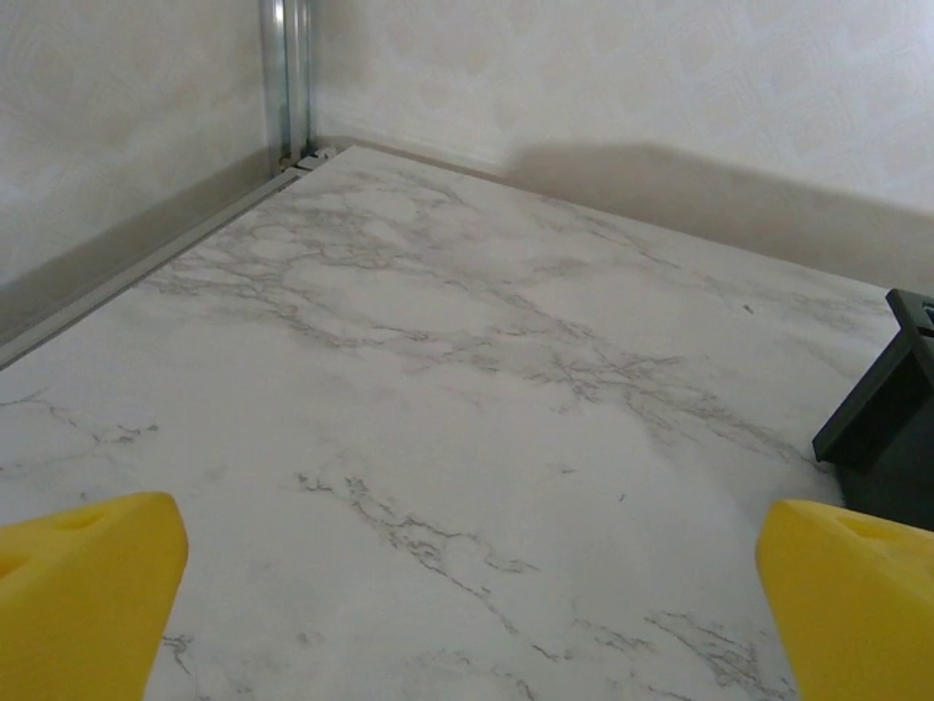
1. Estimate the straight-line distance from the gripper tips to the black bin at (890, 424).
22.3 centimetres
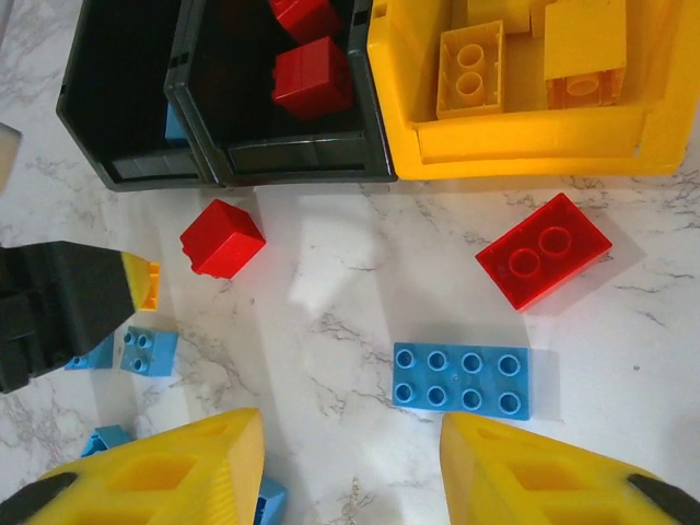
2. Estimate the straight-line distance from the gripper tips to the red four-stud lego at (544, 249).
13.7 centimetres
